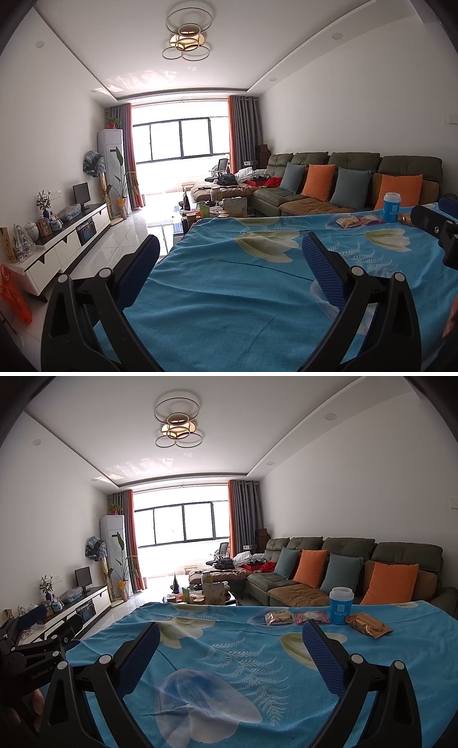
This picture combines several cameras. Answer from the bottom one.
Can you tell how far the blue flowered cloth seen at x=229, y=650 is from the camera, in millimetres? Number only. 296
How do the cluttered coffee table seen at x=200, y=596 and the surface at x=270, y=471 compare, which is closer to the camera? cluttered coffee table seen at x=200, y=596
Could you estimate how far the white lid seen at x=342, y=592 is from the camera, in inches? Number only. 12.9
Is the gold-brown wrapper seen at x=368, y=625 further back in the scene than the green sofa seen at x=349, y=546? No
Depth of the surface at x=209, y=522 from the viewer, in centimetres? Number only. 518.1
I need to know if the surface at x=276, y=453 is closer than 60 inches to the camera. No
